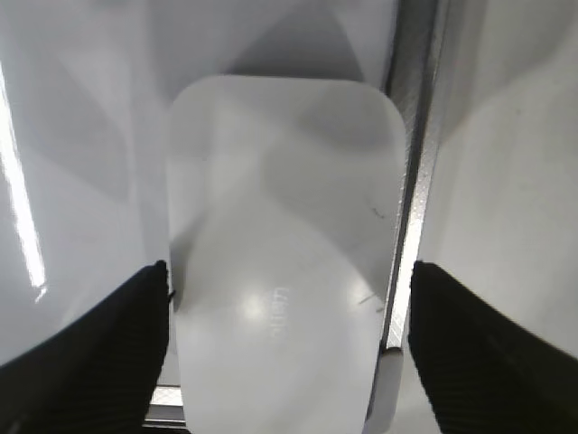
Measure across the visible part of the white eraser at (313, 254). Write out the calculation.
Real size ≈ 6.1 cm
Endpoints: (172, 254), (391, 254)
Apparent size = 391 − 172 = 219 px
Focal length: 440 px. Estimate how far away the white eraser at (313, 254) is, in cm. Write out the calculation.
Distance = focal length × real size ÷ apparent size = 440 × 6.1 ÷ 219 = 12.3 cm
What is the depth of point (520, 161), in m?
0.153
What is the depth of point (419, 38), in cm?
12.9
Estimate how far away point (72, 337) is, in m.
0.082
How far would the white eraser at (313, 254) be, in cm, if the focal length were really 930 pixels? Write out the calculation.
Distance = focal length × real size ÷ apparent size = 930 × 6.1 ÷ 219 = 25.9 cm
